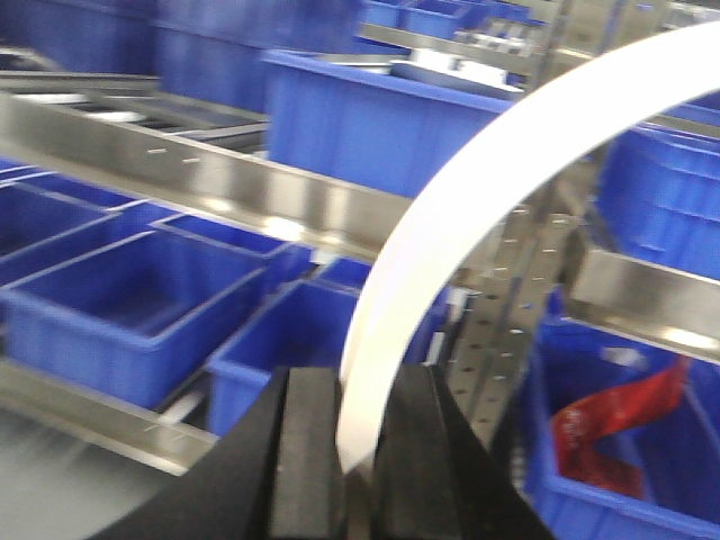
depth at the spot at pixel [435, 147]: 778 mm.
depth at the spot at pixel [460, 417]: 96 mm.
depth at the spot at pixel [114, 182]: 863 mm.
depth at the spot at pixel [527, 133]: 90 mm.
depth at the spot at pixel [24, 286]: 1197 mm.
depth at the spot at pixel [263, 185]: 816 mm.
